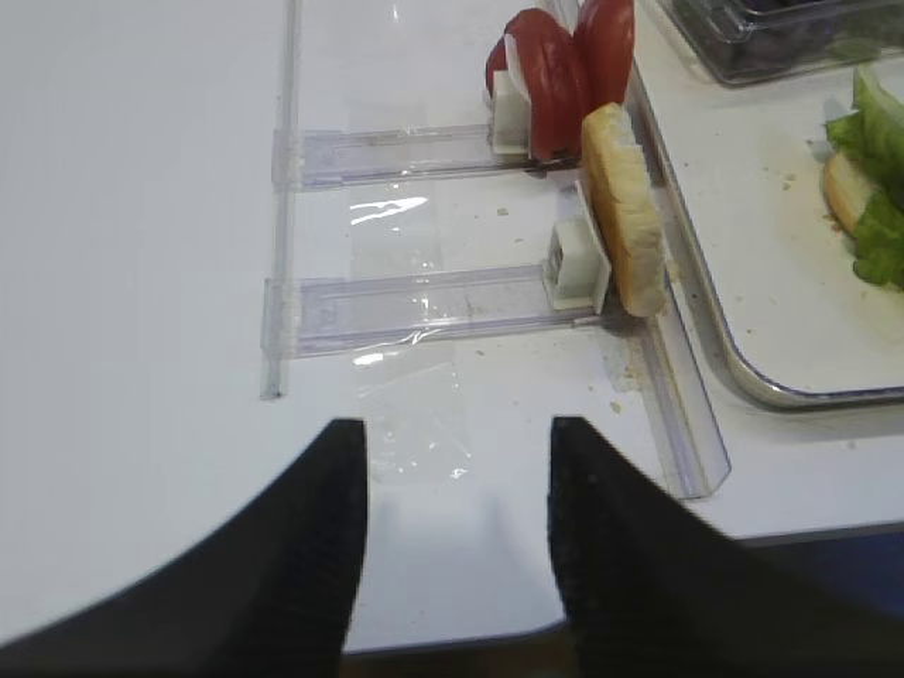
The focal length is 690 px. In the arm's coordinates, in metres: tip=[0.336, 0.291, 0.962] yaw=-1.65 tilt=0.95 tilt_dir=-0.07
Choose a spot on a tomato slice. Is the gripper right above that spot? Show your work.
Tomato slice: pixel (603, 34)
Going straight down, the gripper lands at: (462, 619)
Error right in the picture ≈ 0.070 m
Error up in the picture ≈ 0.241 m
Picture right, in the arm's axes = (cos(yaw), sin(yaw)) = (cos(-1.65), sin(-1.65)) = (-0.079, -0.997)
Picture up, in the arm's axes = (-sin(yaw), cos(yaw)) = (0.997, -0.079)
Move = error right * picture right + error up * picture up = 0.070 * (-0.079, -0.997) + 0.241 * (0.997, -0.079) = (0.235, -0.089) m
New position = tip + move = (0.336, 0.291) + (0.235, -0.089) = (0.571, 0.202) m
Length of the move = sqrt(0.235^2 + (-0.089)^2) = 0.251 m
Lined up (within 0.02 m)? 0.251 >= 0.02, so no
